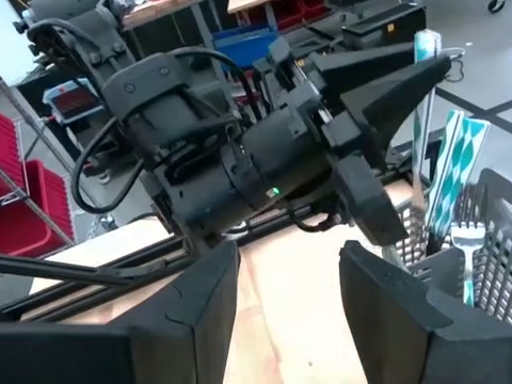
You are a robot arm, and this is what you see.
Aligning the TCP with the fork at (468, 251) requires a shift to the right.
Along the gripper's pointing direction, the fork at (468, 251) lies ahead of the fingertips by 0.191 m.
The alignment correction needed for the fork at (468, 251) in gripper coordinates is 0.190 m right and 0.110 m down.
